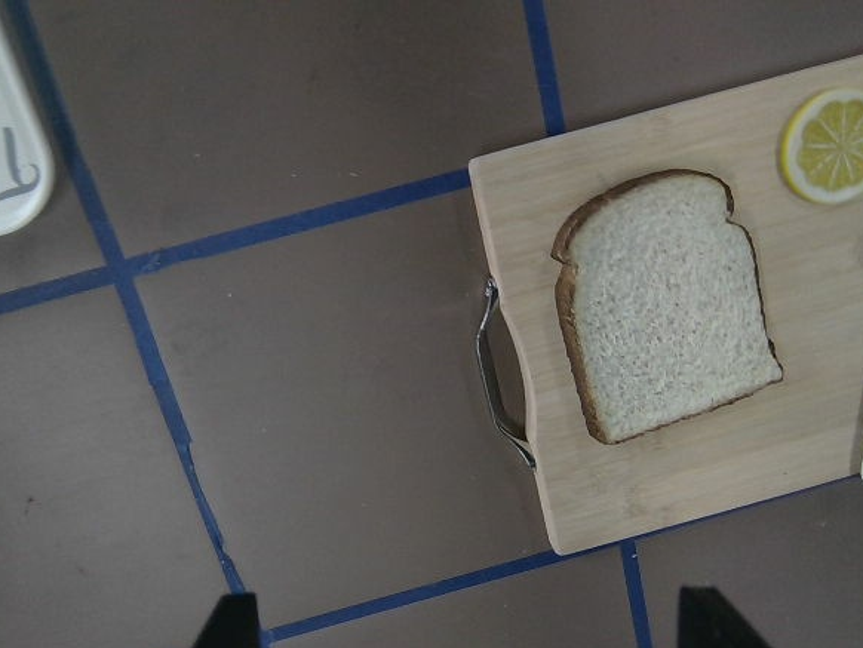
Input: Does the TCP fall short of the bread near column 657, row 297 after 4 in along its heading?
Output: yes
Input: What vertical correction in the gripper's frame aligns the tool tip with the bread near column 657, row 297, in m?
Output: up: 0.070 m
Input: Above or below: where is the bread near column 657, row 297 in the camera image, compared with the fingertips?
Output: above
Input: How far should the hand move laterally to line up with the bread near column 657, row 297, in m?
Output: right: 0.117 m
